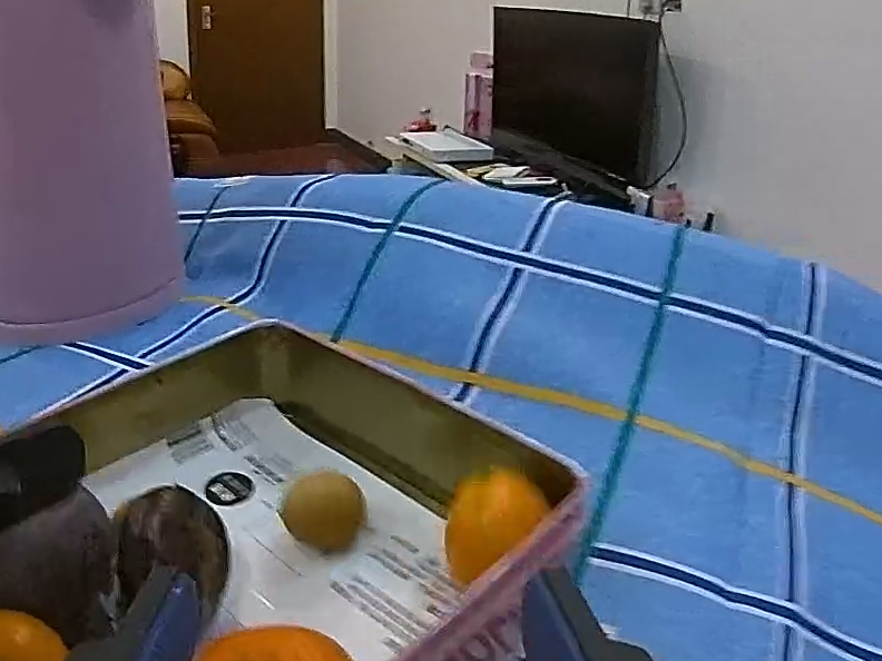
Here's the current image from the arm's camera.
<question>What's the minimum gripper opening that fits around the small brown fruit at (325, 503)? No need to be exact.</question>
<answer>0.03 m</answer>
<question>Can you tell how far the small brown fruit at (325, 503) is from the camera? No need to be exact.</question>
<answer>0.22 m</answer>
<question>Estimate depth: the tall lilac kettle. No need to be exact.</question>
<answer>0.30 m</answer>
